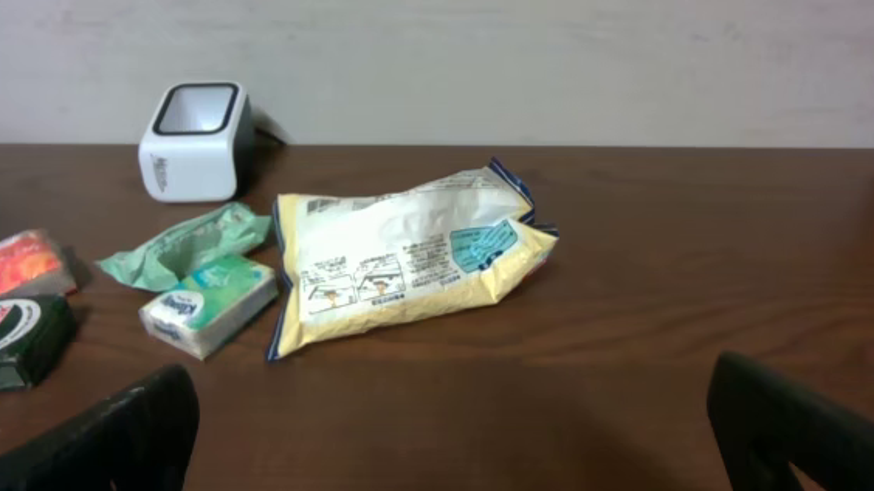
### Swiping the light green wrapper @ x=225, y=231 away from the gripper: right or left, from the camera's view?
left

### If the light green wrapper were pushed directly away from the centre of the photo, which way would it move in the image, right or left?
left

